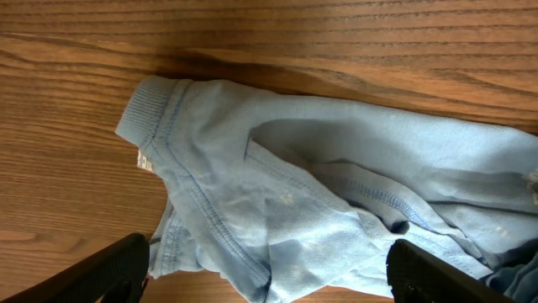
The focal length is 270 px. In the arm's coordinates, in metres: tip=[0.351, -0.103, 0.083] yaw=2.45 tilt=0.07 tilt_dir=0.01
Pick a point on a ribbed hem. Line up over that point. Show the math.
Ribbed hem: pixel (145, 109)
Where the gripper would land: (274, 157)
Offset right in the picture ≈ -0.070 m
Offset up in the picture ≈ 0.025 m
Picture right, in the arm's axes = (cos(yaw), sin(yaw)) = (cos(2.45), sin(2.45)) = (-0.770, 0.638)
Picture up, in the arm's axes = (-sin(yaw), cos(yaw)) = (-0.638, -0.770)
Move = offset right * picture right + offset up * picture up = -0.070 * (-0.770, 0.638) + 0.025 * (-0.638, -0.770) = (0.038, -0.064) m
Target = tip + move = (0.351, -0.103) + (0.038, -0.064) = (0.389, -0.167) m
Distance to move = sqrt(0.038^2 + (-0.064)^2) = 0.074 m
Lined up already (within 0.02 m)? 0.074 >= 0.02, so no
